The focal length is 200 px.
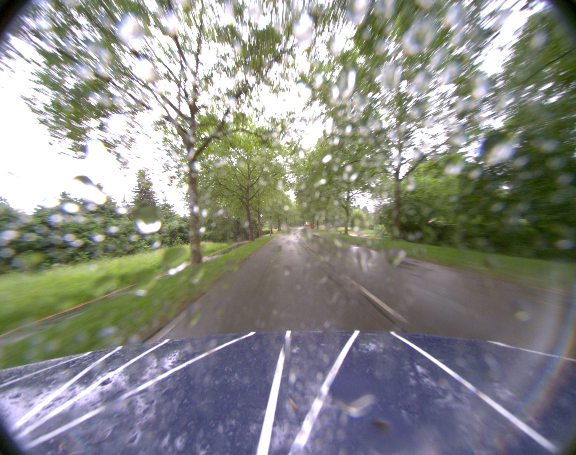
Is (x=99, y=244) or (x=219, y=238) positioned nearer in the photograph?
(x=99, y=244)

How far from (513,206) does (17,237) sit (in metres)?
35.2

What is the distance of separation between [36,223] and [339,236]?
27.3 metres

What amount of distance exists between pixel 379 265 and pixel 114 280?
48.4 feet

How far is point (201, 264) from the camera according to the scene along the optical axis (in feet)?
31.4

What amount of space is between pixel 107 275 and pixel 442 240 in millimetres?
28135

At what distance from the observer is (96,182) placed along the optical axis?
2521 centimetres

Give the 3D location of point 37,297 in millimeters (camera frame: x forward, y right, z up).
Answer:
(8747, -10875, -2932)

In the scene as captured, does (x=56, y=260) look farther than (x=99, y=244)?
No

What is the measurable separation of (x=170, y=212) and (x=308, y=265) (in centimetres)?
3772

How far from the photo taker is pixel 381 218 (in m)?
26.9

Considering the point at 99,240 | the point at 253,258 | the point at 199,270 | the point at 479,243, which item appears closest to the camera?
the point at 199,270

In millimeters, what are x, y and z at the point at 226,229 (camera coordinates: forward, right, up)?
(47532, -14823, -36)

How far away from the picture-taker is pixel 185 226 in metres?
36.0

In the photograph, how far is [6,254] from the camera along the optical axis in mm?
14508

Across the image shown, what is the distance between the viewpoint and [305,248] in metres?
15.8

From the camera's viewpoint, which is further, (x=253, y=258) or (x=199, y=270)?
(x=253, y=258)

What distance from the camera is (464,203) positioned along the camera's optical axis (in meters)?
16.4

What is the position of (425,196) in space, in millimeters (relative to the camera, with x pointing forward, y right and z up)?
(20963, 14103, 3433)

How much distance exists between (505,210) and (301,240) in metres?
17.7

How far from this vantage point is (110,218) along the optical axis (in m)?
23.4

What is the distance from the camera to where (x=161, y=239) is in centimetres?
2977

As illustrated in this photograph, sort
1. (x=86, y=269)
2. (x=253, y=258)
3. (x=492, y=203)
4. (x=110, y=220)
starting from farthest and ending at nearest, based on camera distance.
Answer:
(x=110, y=220), (x=86, y=269), (x=492, y=203), (x=253, y=258)
